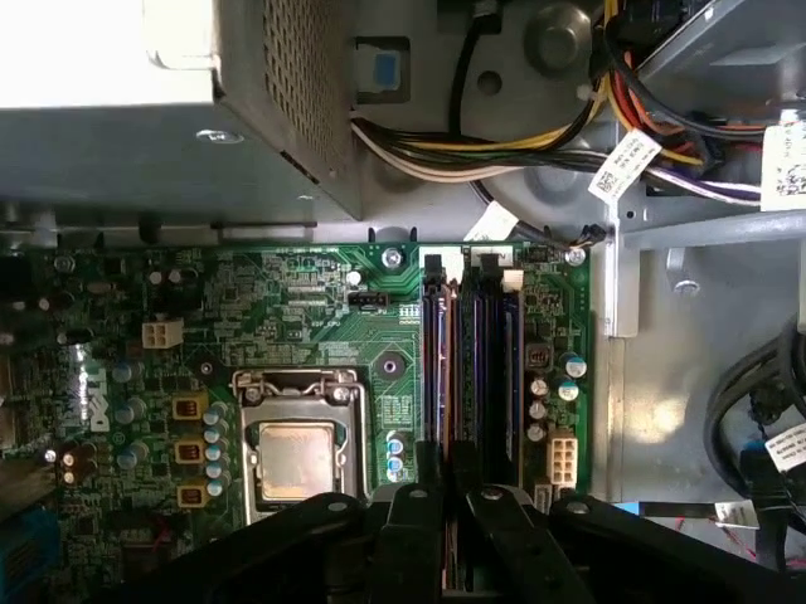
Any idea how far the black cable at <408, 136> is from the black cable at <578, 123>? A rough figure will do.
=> 6 centimetres
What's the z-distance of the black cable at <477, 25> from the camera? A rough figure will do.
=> 20 centimetres
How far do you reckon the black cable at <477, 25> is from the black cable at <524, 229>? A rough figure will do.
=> 8 centimetres
